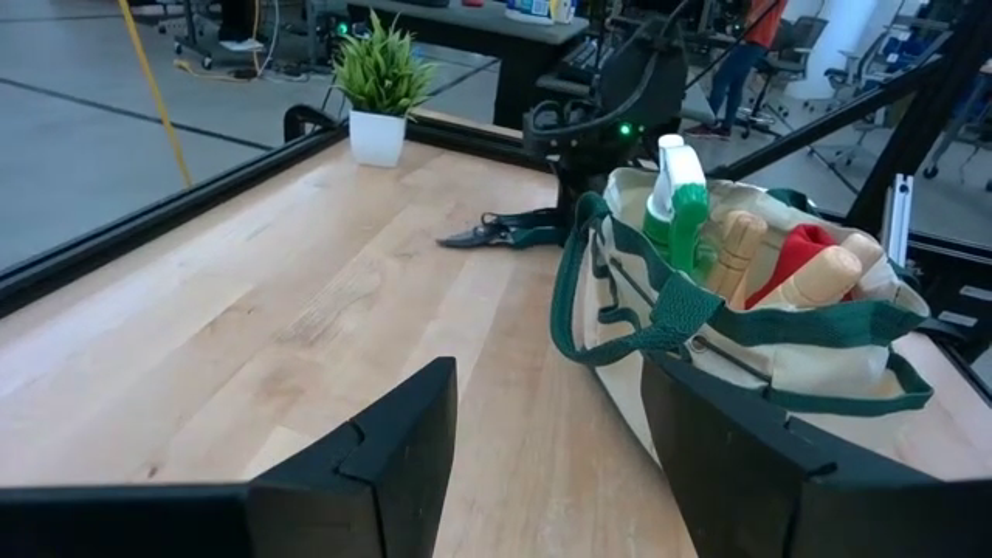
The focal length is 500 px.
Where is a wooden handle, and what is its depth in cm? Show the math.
Location: (817, 285)
Endpoints: (796, 270), (824, 304)
Apparent span = sqrt((824 - 796)**2 + (304 - 270)**2) = 44 px
Actual span ~ 1.8 cm
Depth = focal length * actual span / apparent span = 500 * 1.8 / 44 = 20.5 cm
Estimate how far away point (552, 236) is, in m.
0.53
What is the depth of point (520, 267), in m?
0.49
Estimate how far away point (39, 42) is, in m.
3.85
